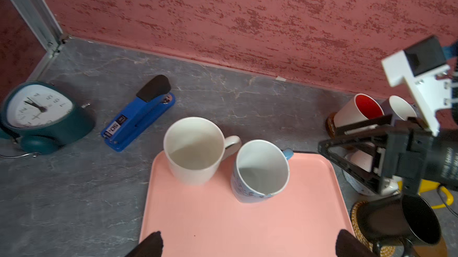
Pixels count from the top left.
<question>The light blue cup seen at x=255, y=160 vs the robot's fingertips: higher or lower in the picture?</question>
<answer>Higher</answer>
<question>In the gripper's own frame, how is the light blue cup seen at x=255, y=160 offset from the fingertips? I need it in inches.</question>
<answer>0.5 in to the right, 3.1 in down and 7.7 in forward</answer>
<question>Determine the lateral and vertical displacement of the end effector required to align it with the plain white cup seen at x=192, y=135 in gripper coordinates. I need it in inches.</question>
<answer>3.5 in to the left and 1.4 in down</answer>
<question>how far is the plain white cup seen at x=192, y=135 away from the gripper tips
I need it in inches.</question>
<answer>8.7 in</answer>
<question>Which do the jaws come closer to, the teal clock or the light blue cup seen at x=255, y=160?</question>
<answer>The light blue cup</answer>
